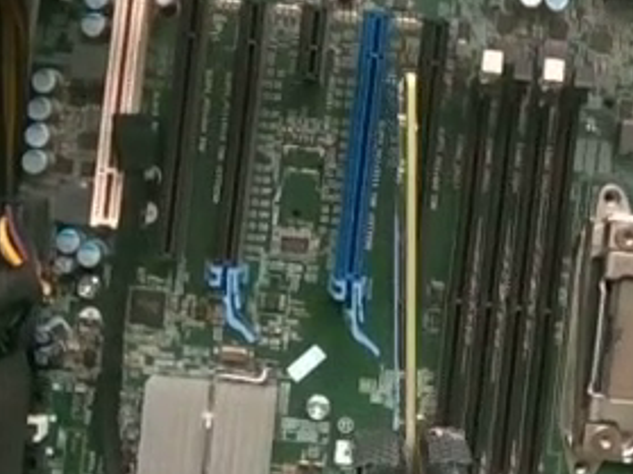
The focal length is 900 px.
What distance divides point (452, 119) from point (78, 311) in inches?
5.69

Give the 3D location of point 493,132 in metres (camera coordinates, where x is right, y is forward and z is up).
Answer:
(0.061, 0.304, 0.036)

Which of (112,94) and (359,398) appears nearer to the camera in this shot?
(112,94)

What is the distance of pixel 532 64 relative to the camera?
0.283 m

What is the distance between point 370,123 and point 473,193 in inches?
1.70

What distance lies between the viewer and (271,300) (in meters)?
0.309

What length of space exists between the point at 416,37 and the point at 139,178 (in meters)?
0.105

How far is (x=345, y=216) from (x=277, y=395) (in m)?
0.067

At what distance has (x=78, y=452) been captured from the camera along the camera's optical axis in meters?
0.317

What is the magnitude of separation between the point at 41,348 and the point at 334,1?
0.153m

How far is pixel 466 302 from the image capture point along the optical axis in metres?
0.307

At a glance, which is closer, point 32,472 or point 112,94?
point 112,94

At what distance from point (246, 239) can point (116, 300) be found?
47mm

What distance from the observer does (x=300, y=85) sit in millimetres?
305

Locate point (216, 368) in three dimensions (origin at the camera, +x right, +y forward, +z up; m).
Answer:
(-0.034, 0.313, -0.045)

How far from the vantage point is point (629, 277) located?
30.5cm

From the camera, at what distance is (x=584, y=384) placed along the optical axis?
30.8 cm

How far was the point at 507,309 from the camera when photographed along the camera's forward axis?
307 mm

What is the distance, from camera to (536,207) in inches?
11.97

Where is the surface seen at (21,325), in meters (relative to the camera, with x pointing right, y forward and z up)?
(-0.093, 0.291, -0.028)
